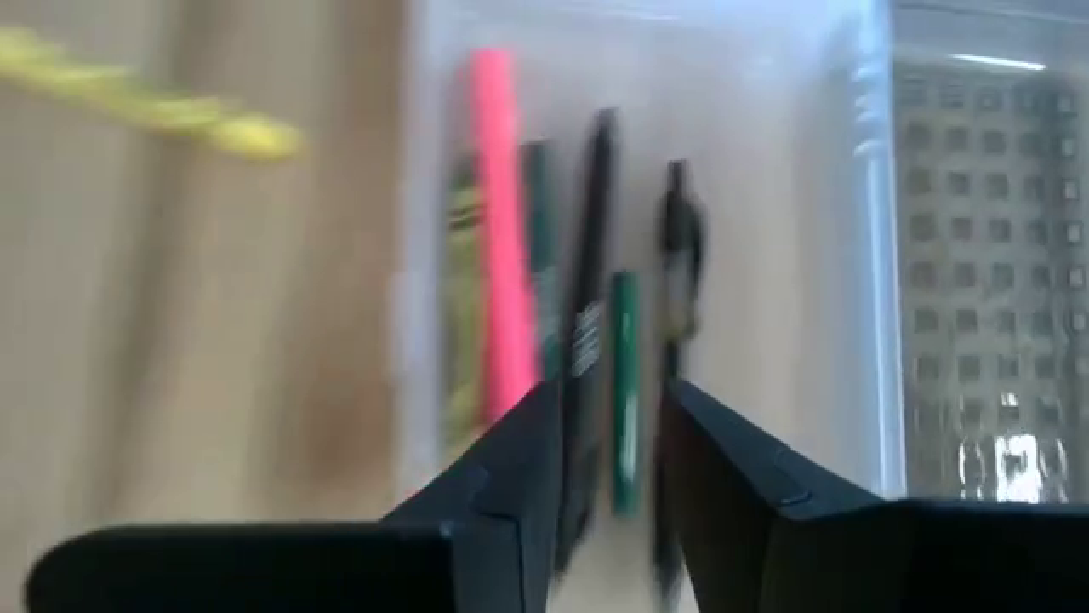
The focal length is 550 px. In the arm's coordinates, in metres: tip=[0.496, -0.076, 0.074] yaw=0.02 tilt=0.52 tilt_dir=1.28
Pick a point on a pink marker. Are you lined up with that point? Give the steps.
Pink marker: pixel (513, 375)
Spot straight below the gripper: (553, 395)
Offset right in the picture ≈ -0.014 m
Offset up in the picture ≈ 0.005 m
Picture right, in the arm's axes = (cos(yaw), sin(yaw)) = (cos(0.02), sin(0.02)) = (1.000, 0.020)
Picture up, in the arm's axes = (-sin(yaw), cos(yaw)) = (-0.020, 1.000)
Move = offset right * picture right + offset up * picture up = -0.014 * (1.000, 0.020) + 0.005 * (-0.020, 1.000) = (-0.014, 0.005) m
New position = tip + move = (0.496, -0.076) + (-0.014, 0.005) = (0.482, -0.071) m
Length of the move = sqrt((-0.014)^2 + 0.005^2) = 0.015 m
Lined up (within 0.02 m)? 0.015 < 0.02, so yes
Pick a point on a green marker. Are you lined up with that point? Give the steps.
Green marker: pixel (625, 288)
Spot straight below the gripper: (553, 395)
Offset right in the picture ≈ 0.020 m
Offset up in the picture ≈ 0.032 m
Picture right, in the arm's axes = (cos(yaw), sin(yaw)) = (cos(0.02), sin(0.02)) = (1.000, 0.020)
Picture up, in the arm's axes = (-sin(yaw), cos(yaw)) = (-0.020, 1.000)
Move = offset right * picture right + offset up * picture up = 0.020 * (1.000, 0.020) + 0.032 * (-0.020, 1.000) = (0.019, 0.032) m
New position = tip + move = (0.496, -0.076) + (0.019, 0.032) = (0.515, -0.044) m
Length of the move = sqrt(0.019^2 + 0.032^2) = 0.037 m
Lined up (within 0.02 m)? 0.037 >= 0.02, so no
